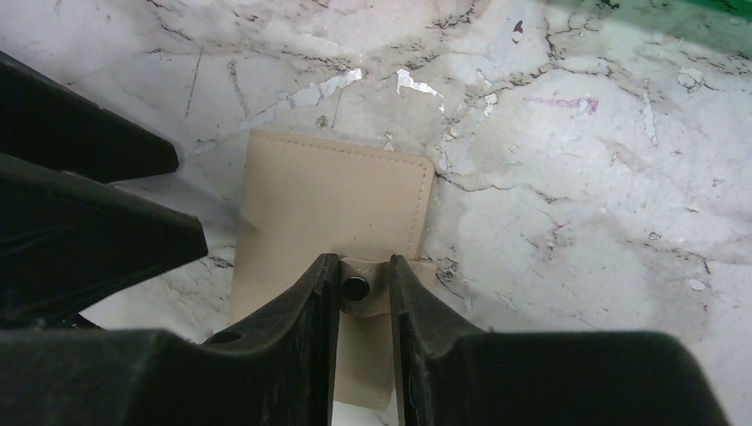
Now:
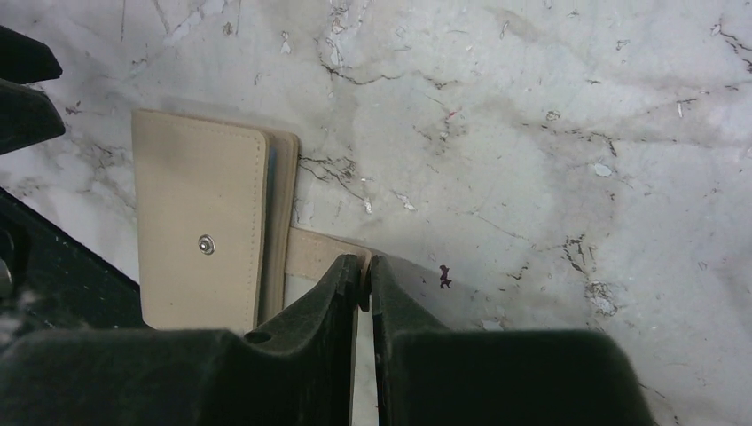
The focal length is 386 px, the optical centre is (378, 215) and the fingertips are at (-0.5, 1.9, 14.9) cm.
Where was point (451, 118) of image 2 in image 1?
[560, 230]
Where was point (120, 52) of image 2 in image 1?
[182, 129]
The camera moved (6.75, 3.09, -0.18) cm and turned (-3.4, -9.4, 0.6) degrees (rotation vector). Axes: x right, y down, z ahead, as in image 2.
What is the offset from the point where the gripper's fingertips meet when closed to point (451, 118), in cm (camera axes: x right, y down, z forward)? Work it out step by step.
Same point in image 1: (560, 230)
Lens distortion: small
Corrected for the turn = (560, 230) rotated by (3.4, 9.4, -0.6) degrees = (645, 205)
Disparity in x = 645 - 451 = 194 px
Pixels from centre = 645 - 378 = 267 px
Depth = (focal length * move right - pixels from centre * move ahead) / disparity = (386 * 6.75 - 267 * (-0.18)) / 194 = (2605.5 - (-48.06)) / 194 = 2653.56 / 194 = 13.7 cm
Right of the camera = (x - centre x) * depth / focal length = (451 - 378) * 13.7 / 386 = 2.6 cm
Down from the camera = (y - centre y) * depth / focal length = (118 - 215) * 13.7 / 386 = -3.4 cm
Offset = (right, down, depth) - fingertips = (2.6, -3.4, 13.7) - (-0.5, 1.9, 14.9) = (3.1, -5.3, -1.2) cm
Would the fingertips close on that exact spot? no
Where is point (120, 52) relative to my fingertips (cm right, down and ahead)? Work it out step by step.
Same point in image 1: (182, 129)
Lens distortion: small
Corrected for the turn = (182, 129) rotated by (3.4, 9.4, -0.6) degrees = (253, 113)
Disparity in x = 253 - 120 = 133 px
Pixels from centre = 253 - 378 = -125 px
Depth = (focal length * move right - pixels from centre * move ahead) / disparity = (386 * 6.75 - (-125) * (-0.18)) / 133 = (2605.5 - 22.5) / 133 = 2583 / 133 = 19.4 cm
Right of the camera: about -13.2 cm
Down from the camera: about -8.3 cm
Offset = (right, down, depth) - fingertips = (-13.2, -8.3, 19.4) - (-0.5, 1.9, 14.9) = (-12.7, -10.2, 4.5) cm
Would the fingertips close on that exact spot? no
